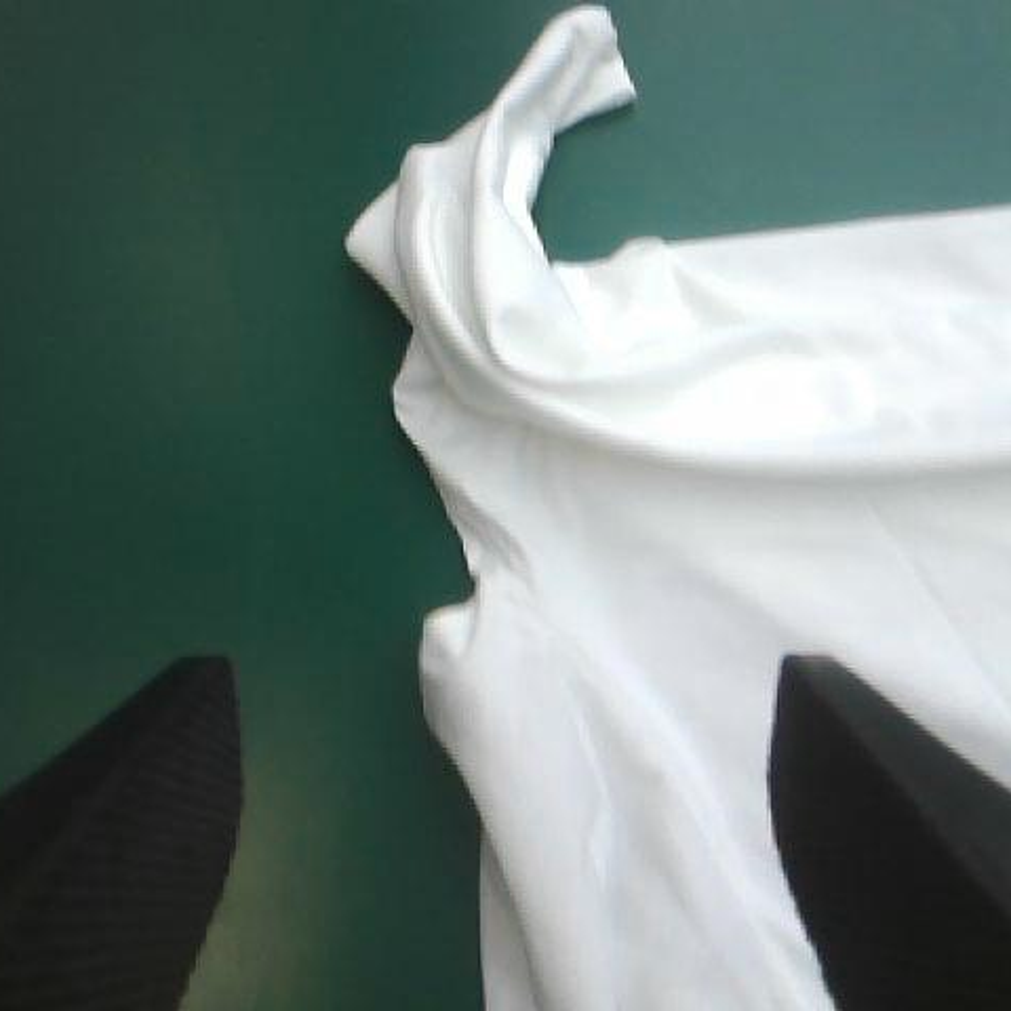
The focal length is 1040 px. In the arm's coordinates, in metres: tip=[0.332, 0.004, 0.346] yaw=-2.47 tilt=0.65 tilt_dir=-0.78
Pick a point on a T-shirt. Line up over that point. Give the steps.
T-shirt: pixel (877, 443)
Going straight down, the gripper lands at: (574, 744)
Error right in the image ≈ 0.117 m
Error up in the image ≈ 0.105 m
Image right, in the arm's axes = (cos(yaw), sin(yaw)) = (cos(-2.47), sin(-2.47)) = (-0.783, -0.622)
Image up, in the arm's axes = (-sin(yaw), cos(yaw)) = (0.622, -0.783)
Move = error right × image right + error up × image up = 0.117 × (-0.783, -0.622) + 0.105 × (0.622, -0.783) = (-0.026, -0.155) m
New position = tip + move = (0.332, 0.004) + (-0.026, -0.155) = (0.306, -0.151) m
Distance to move = √((-0.026)² + (-0.155)²) = 0.157 m
Lined up before moving (within 0.02 m)? 0.157 ≥ 0.02, so no
